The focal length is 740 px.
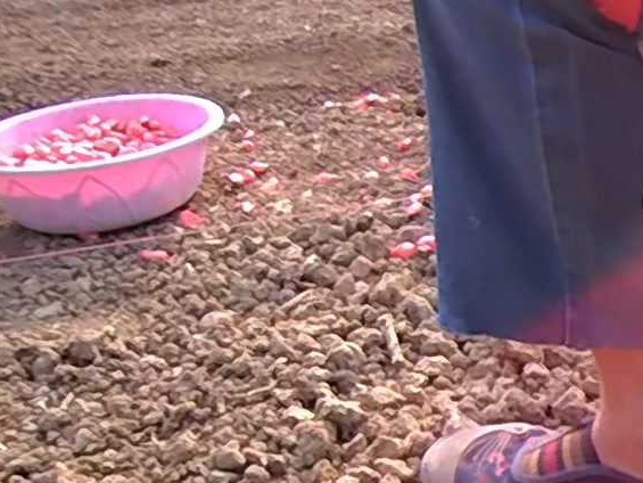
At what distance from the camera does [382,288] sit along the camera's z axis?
816mm

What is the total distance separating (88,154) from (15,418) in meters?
0.625

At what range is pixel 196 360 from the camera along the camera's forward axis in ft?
2.457

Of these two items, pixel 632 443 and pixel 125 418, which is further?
pixel 125 418

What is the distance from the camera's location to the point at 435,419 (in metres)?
0.615

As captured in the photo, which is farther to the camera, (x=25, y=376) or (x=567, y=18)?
(x=25, y=376)

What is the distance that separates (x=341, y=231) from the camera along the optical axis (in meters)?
0.991

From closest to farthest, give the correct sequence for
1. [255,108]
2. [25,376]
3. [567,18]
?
[567,18]
[25,376]
[255,108]

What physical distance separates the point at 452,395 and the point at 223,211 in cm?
58.7

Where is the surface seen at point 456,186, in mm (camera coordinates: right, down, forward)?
(81, -33, 439)

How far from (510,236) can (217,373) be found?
1.243 feet

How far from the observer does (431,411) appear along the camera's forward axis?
24.87 inches

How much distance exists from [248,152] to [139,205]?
35.2 centimetres

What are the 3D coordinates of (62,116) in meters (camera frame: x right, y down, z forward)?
(-0.458, -0.220, 1.326)

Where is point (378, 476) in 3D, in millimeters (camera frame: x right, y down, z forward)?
(42, 175, 548)

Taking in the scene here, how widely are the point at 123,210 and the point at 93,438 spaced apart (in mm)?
480

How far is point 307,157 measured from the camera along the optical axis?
1328 mm

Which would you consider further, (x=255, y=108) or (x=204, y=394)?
(x=255, y=108)

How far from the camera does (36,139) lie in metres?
1.224

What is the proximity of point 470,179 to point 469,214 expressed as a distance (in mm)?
22

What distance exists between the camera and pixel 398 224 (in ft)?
3.244

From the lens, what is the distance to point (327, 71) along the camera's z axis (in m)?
1.750

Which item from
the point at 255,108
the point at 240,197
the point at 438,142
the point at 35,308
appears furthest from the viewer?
the point at 255,108
